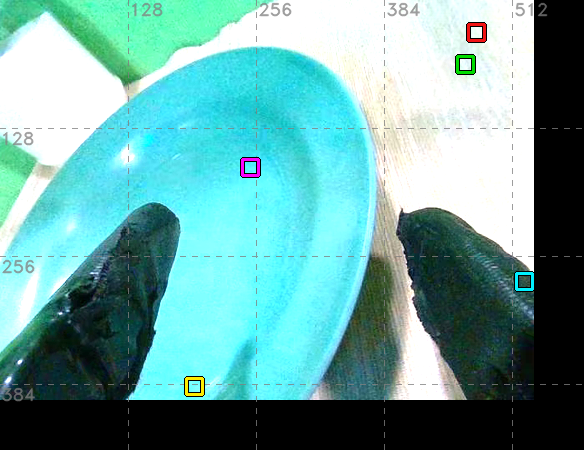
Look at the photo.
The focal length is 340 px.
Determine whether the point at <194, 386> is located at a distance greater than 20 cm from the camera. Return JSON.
{"estimate": false}
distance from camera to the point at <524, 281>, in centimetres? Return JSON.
{"estimate_cm": 6.3}
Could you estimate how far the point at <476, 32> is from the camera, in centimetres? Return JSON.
{"estimate_cm": 16.3}
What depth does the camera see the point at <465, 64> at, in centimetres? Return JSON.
{"estimate_cm": 15.6}
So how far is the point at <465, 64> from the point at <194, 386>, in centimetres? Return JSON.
{"estimate_cm": 18.1}
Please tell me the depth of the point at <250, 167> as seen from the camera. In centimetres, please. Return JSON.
{"estimate_cm": 17.3}
